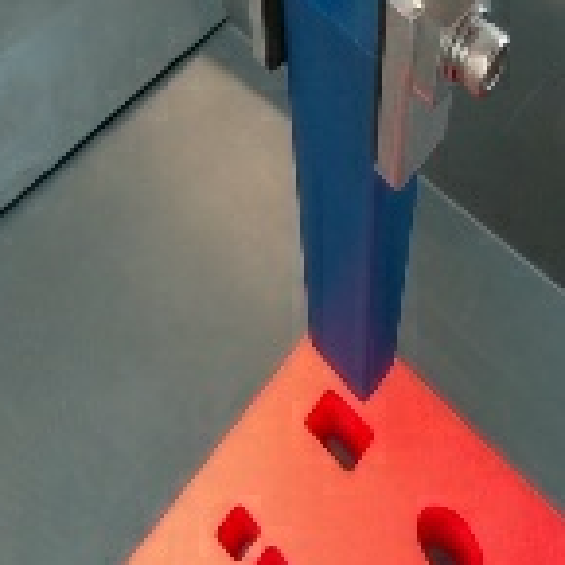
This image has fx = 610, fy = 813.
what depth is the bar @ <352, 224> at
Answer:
0.168m.
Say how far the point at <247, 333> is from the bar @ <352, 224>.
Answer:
0.279m.
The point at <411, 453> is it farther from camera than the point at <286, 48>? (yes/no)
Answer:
Yes.
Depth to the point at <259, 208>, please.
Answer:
0.488m.
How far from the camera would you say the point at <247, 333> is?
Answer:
0.440m.
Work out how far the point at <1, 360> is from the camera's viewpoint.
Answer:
0.443m.
